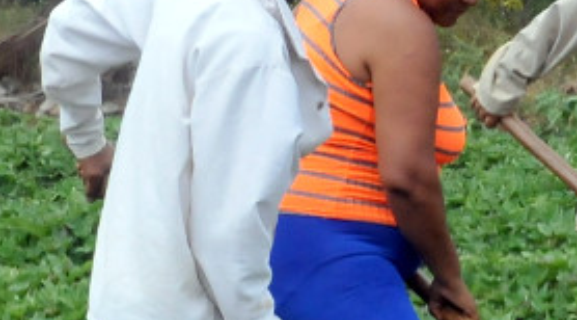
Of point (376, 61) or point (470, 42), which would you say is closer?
point (376, 61)

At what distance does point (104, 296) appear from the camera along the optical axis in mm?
2923

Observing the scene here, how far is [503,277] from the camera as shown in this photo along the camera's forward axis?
23.7 ft

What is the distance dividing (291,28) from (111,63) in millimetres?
400

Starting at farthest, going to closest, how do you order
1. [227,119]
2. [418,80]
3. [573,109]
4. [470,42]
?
[470,42], [573,109], [418,80], [227,119]

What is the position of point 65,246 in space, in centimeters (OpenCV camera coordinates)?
(-111, 43, 873)

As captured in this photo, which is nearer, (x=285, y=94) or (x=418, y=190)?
(x=285, y=94)

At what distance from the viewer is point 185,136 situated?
277 cm

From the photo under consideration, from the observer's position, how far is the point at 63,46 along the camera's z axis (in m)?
3.11

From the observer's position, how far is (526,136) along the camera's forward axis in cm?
523

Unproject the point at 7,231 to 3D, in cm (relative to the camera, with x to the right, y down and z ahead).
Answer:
(-142, 36, 892)

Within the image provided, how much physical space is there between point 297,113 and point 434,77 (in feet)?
3.00

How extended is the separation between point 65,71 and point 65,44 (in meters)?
0.06

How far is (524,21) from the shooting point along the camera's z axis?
19.4 m

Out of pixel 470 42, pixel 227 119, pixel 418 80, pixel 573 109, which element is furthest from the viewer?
pixel 470 42

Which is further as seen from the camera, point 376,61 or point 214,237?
point 376,61

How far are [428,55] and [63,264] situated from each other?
4.52 meters

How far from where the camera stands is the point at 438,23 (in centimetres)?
395

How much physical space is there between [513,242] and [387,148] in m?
4.98

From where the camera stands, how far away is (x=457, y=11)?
153 inches

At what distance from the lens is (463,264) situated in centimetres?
740

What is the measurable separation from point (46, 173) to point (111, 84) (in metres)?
6.02

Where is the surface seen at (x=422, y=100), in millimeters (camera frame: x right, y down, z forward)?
(282, -125, 3636)
